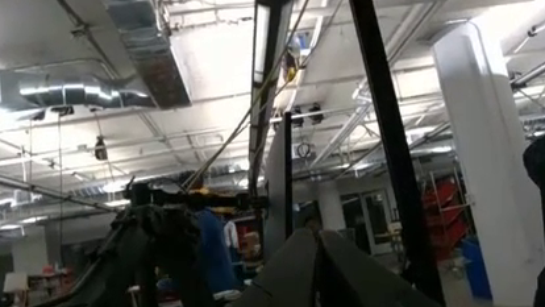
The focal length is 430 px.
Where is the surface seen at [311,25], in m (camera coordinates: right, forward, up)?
(0.264, 2.925, 0.862)

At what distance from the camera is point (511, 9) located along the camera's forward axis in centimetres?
307.4

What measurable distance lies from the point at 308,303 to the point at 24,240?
562.2 cm

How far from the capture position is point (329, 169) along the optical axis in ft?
16.02

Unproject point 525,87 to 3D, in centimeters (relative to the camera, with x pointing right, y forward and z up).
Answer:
(251.6, 420.3, 65.1)

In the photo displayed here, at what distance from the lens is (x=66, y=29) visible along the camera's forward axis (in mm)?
2727

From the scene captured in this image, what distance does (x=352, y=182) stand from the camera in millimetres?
4896

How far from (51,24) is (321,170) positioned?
309.8 centimetres

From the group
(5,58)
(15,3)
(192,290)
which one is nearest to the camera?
(192,290)

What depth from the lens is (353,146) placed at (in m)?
5.04

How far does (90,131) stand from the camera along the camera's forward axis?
4593 millimetres

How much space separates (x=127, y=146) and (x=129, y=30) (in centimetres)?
320.0

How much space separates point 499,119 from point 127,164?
4.26m

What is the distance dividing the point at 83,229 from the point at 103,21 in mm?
3158

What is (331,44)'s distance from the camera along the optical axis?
329.2 cm

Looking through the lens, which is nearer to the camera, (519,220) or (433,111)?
(519,220)

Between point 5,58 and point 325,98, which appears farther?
point 325,98

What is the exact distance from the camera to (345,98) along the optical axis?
4.46 metres

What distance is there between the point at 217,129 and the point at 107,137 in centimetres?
123.3

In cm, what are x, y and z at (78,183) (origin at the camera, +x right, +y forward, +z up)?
(-237.0, 520.3, -37.3)

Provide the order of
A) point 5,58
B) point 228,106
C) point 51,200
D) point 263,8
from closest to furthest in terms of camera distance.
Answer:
point 263,8 < point 5,58 < point 228,106 < point 51,200

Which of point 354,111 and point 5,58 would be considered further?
point 354,111

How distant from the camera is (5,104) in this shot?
2.77 metres
